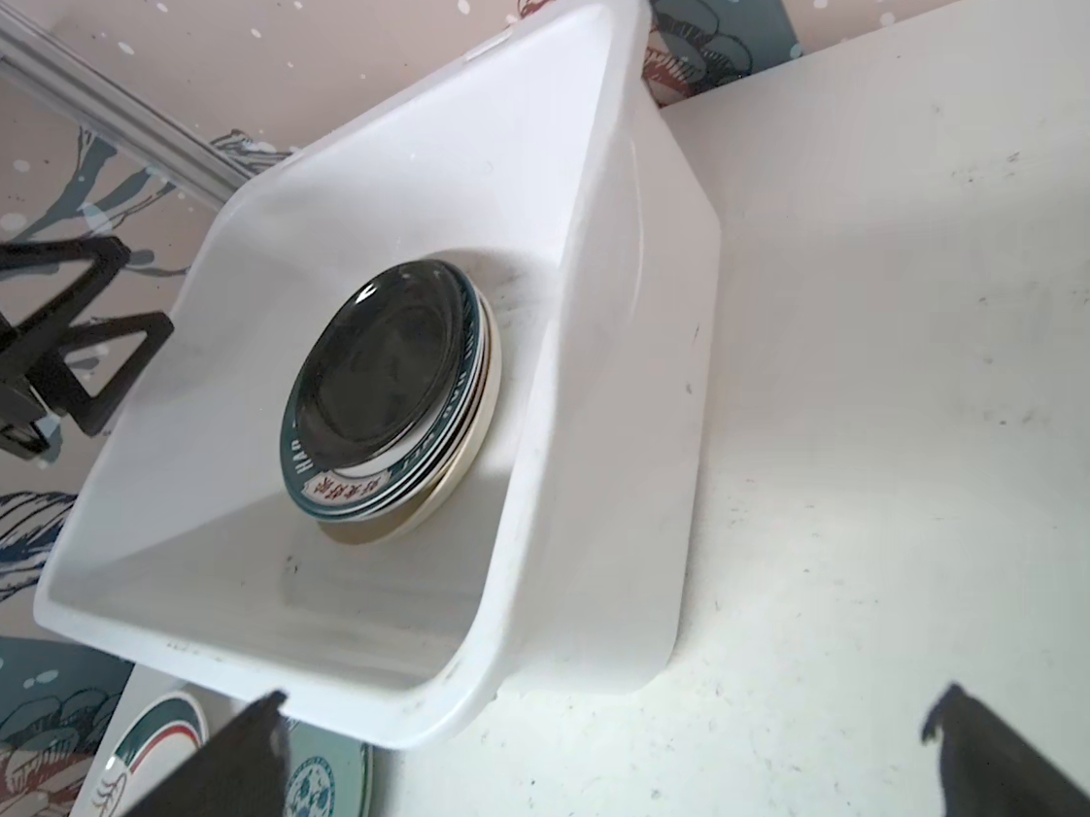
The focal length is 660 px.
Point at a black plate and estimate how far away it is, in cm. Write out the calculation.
Position in the image: (388, 352)
Endpoints: (301, 444), (465, 279)
Span in pixels = sqrt((465 - 301)^2 + (444 - 279)^2) = 233 px
Real span ≈ 15.9 cm
Depth = focal length * real span / span in pixels = 660 * 15.9 / 233 = 45.0 cm
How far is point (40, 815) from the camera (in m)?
0.60
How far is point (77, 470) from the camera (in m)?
0.64
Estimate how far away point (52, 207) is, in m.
0.64
